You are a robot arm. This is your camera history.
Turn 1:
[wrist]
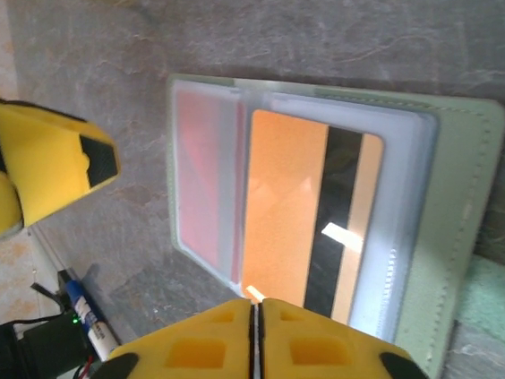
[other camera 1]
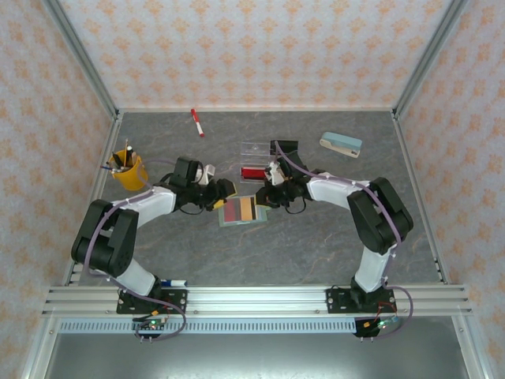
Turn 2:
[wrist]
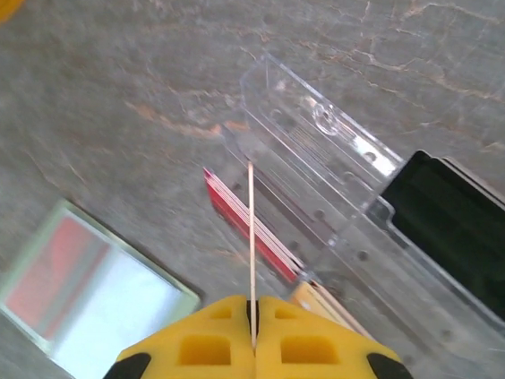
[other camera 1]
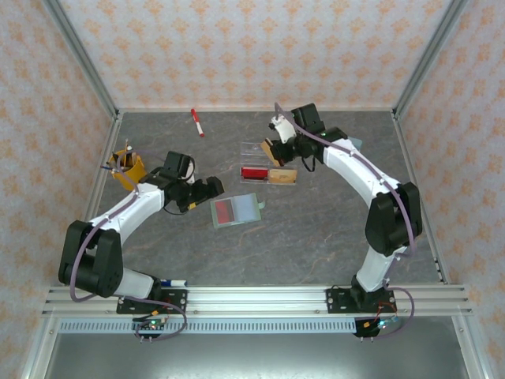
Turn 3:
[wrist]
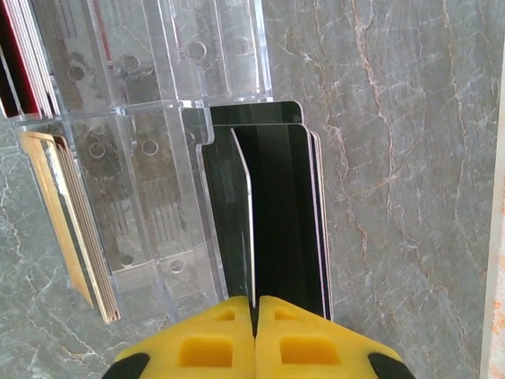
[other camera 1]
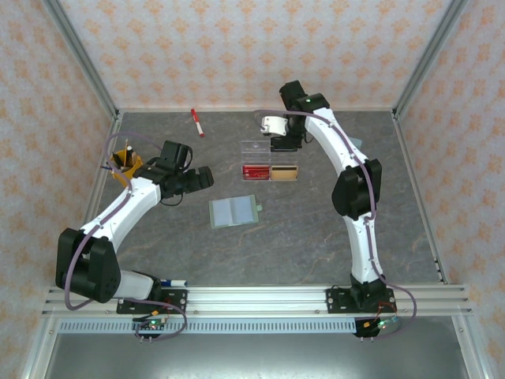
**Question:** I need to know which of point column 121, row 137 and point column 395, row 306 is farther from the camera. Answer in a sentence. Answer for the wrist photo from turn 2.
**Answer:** Between point column 121, row 137 and point column 395, row 306, the one lying at greater depth is point column 121, row 137.

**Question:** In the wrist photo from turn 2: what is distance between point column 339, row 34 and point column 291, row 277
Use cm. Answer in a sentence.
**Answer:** The estimated distance from point column 291, row 277 to point column 339, row 34 is 21.9 cm.

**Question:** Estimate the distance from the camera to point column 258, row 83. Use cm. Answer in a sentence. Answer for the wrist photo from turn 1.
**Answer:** Point column 258, row 83 lies at roughly 14.4 cm from the camera.

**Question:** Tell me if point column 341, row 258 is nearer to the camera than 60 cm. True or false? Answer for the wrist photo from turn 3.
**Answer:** true

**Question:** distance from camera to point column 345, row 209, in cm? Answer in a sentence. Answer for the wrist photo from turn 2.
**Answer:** Along the camera's viewing axis, point column 345, row 209 is 26.7 cm out.

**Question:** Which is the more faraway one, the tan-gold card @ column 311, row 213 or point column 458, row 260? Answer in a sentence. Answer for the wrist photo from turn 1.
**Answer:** Seen from the camera, of the tan-gold card @ column 311, row 213 and point column 458, row 260 the further one is the tan-gold card @ column 311, row 213.

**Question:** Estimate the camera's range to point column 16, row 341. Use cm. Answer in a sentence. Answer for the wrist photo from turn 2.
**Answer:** The camera sees point column 16, row 341 at a depth of 29.0 cm.

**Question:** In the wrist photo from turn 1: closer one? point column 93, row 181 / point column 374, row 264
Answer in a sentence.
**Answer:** In the comparison between point column 93, row 181 and point column 374, row 264, the closer to the camera is point column 374, row 264.

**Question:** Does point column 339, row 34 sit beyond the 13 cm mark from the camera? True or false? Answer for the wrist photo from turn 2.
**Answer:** true

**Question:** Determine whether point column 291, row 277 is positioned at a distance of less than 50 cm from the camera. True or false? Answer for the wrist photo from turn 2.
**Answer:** true

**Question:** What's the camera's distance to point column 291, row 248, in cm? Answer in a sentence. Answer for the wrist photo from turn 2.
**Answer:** The z-distance from the camera to point column 291, row 248 is 26.8 cm.

